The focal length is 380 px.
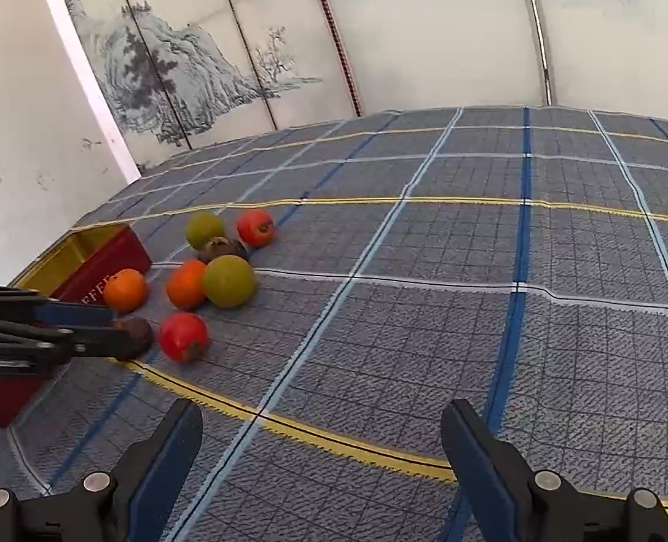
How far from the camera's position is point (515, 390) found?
0.143 metres

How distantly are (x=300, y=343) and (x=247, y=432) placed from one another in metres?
0.060

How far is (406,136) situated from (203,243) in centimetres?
29.7

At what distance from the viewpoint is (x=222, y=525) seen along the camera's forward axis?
0.125 meters

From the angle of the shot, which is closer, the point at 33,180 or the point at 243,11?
the point at 243,11

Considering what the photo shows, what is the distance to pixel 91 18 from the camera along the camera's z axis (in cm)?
124.7

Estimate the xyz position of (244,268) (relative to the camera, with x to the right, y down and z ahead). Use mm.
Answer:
(-59, -2, 244)

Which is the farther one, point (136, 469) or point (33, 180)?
point (33, 180)

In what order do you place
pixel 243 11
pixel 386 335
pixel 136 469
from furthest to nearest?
pixel 243 11, pixel 386 335, pixel 136 469

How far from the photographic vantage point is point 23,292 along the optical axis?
211mm

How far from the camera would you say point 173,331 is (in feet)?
0.678

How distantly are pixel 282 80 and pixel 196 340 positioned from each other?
45.04 inches

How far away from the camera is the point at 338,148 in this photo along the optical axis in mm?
495

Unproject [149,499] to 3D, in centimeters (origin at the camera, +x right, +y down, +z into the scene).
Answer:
(-4.0, 4.9, 6.3)

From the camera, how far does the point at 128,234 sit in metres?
0.333

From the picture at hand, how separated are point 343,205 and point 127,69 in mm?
1696

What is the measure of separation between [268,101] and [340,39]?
19.40 inches

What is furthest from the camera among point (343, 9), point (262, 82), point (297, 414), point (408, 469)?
point (262, 82)

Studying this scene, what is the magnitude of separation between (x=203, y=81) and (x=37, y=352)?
58.01 inches

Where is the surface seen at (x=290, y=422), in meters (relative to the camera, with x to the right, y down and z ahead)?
(-0.020, 0.070, 0.163)

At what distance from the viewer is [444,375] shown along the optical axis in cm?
16.2

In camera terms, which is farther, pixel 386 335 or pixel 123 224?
pixel 123 224

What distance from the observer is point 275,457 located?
14.9 centimetres
